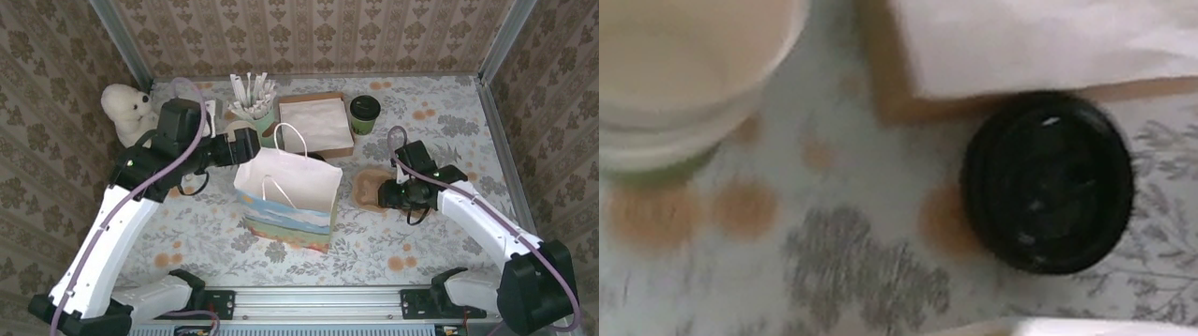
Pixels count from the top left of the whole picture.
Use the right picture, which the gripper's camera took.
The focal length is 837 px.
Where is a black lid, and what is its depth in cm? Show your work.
Position in the image: (1049, 182)
Opposite edges: (1047, 93), (1047, 275)
Apparent size = 275 - 93 = 182 px
Physical size ≈ 9.0 cm
Depth = focal length · physical size / apparent size = 837 · 9.0 / 182 = 41.4 cm
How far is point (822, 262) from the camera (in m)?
0.40
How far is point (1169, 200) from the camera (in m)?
0.48
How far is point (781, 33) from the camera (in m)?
0.26
